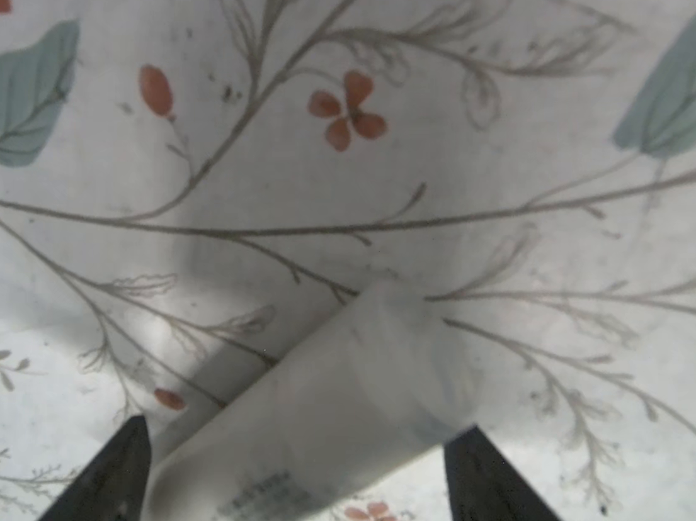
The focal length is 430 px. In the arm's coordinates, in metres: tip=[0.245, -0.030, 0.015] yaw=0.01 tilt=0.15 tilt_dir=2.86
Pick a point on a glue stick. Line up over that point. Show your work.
Glue stick: pixel (225, 476)
Going straight down, the gripper lands at: (291, 443)
Error right in the image ≈ -0.012 m
Error up in the image ≈ 0.002 m
Image right, in the arm's axes = (cos(yaw), sin(yaw)) = (cos(0.01), sin(0.01)) = (1.000, 0.010)
Image up, in the arm's axes = (-sin(yaw), cos(yaw)) = (-0.010, 1.000)
Move = error right · image right + error up · image up = -0.012 · (1.000, 0.010) + 0.002 · (-0.010, 1.000) = (-0.012, 0.002) m
New position = tip + move = (0.245, -0.030) + (-0.012, 0.002) = (0.233, -0.028) m
Distance to move = √((-0.012)² + 0.002²) = 0.012 m
Already lined up (within 0.02 m)? 0.012 < 0.02, so yes
